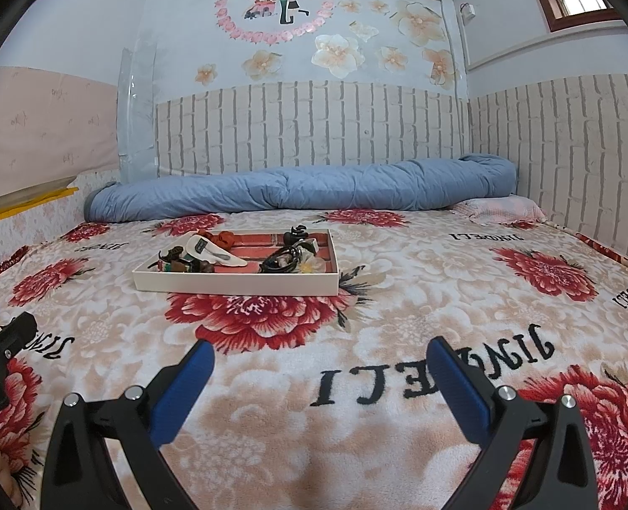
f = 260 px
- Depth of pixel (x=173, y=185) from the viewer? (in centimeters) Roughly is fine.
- Close to 93 centimeters.
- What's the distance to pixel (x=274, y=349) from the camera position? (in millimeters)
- Estimated at 253 millimeters.
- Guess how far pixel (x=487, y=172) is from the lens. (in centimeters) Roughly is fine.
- It's 83 centimeters away.
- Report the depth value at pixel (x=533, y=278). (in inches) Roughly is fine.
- Estimated at 14 inches.
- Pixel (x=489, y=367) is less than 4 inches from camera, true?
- no
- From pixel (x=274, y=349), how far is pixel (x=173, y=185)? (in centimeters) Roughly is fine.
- I'd say 96 centimeters.
